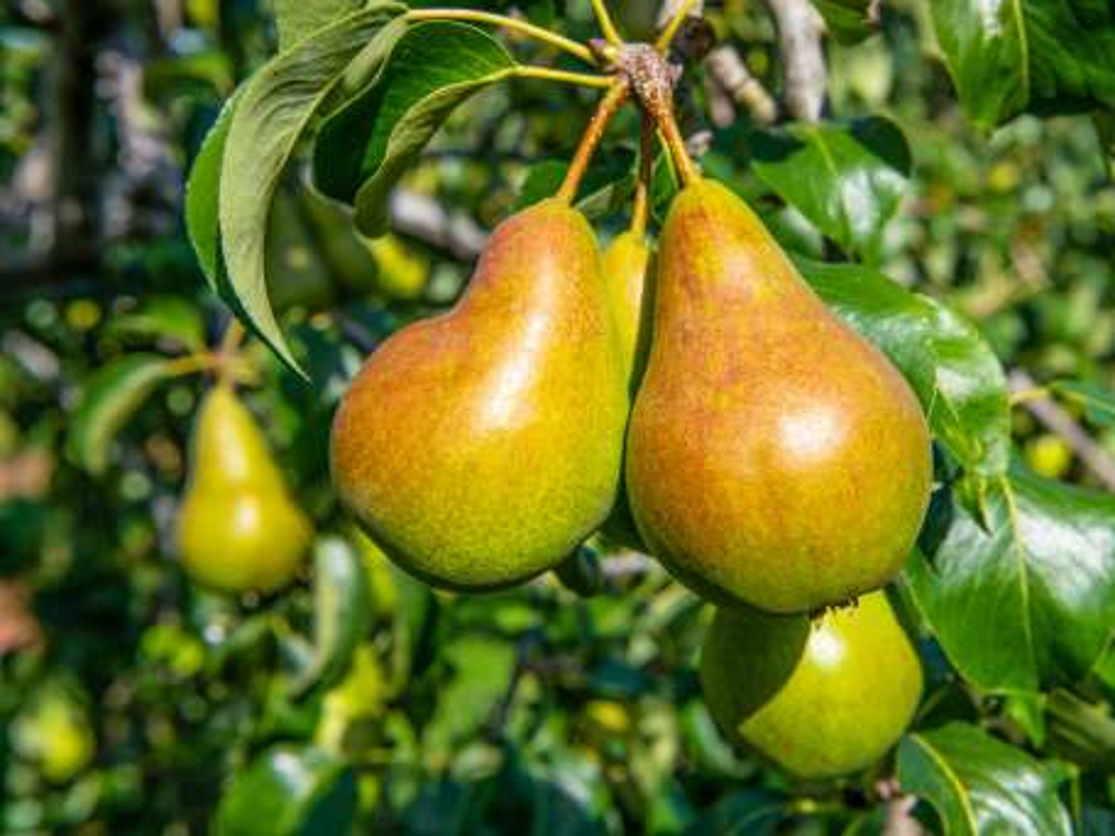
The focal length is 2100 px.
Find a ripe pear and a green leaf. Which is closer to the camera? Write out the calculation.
Ripe pear: at (769, 426), depth ≈ 45.7 cm
Green leaf: at (270, 157), depth ≈ 50.3 cm
Depths: 45.7 < 50.3
Closer to the camera: ripe pear
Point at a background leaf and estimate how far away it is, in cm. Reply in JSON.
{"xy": [927, 360], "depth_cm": 51.5}
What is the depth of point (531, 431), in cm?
47.0
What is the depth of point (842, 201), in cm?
58.9
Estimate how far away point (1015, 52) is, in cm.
59.8
